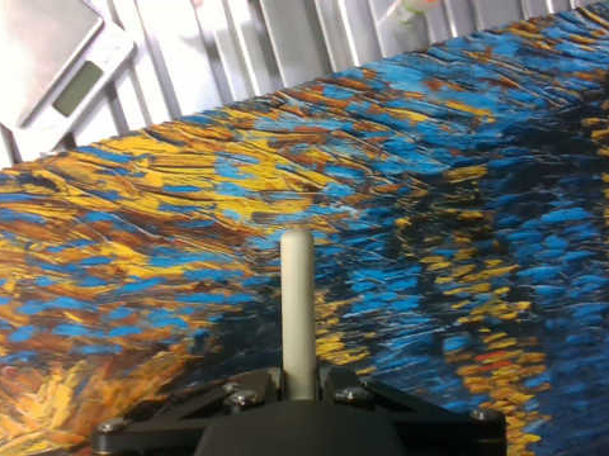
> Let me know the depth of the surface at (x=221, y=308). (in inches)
I'd estimate 17.1 inches.
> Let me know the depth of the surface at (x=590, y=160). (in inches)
17.7 inches from the camera.
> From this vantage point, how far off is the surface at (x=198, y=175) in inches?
It's 16.6 inches away.
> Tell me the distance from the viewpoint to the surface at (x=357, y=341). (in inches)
Somewhere near 17.6 inches.
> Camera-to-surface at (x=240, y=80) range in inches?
Its depth is about 16.5 inches.
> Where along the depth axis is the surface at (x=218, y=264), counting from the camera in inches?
Close to 16.9 inches.
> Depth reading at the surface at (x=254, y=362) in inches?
It's roughly 17.4 inches from the lens.
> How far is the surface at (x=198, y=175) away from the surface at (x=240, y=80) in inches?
3.0 inches or so.
